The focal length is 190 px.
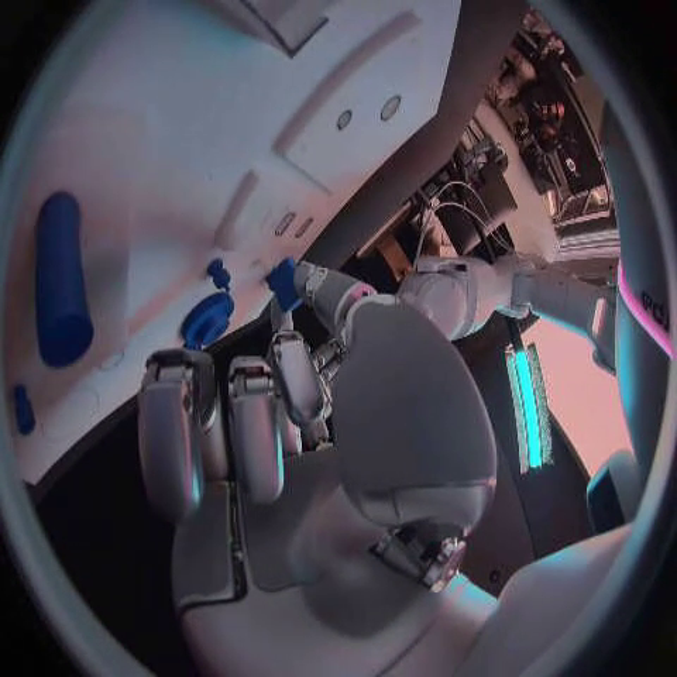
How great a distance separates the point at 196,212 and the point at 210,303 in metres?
0.090

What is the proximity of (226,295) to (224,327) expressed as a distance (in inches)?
1.24

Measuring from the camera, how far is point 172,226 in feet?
0.236

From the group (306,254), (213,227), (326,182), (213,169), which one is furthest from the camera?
(306,254)

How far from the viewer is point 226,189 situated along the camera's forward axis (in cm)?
8.6

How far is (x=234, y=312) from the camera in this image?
0.238 metres

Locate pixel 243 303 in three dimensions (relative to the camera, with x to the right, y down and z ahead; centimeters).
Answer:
(-12.3, -3.8, 24.3)

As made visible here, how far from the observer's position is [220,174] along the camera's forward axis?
7.5cm

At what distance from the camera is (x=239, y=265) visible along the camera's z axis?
162mm

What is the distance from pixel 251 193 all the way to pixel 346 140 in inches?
3.06

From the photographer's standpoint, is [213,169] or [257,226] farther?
[257,226]

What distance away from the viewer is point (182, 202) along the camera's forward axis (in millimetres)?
68

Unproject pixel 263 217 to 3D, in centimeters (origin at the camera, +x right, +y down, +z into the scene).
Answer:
(-5.2, -7.2, 12.5)

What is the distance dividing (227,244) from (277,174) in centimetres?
5.2

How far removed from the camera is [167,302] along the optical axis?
110 mm

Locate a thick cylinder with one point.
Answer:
(62,279)

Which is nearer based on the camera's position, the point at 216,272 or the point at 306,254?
the point at 216,272

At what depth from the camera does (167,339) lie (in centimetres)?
14.0
